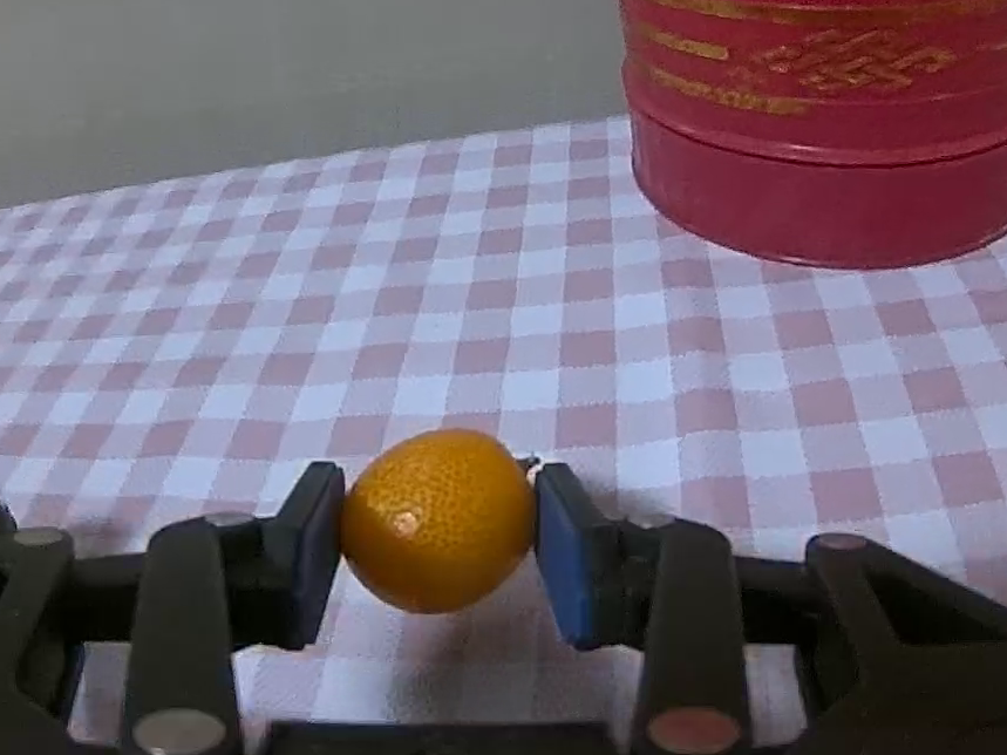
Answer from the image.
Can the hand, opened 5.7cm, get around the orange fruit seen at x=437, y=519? Yes.
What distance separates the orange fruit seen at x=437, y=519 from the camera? 12.3cm.
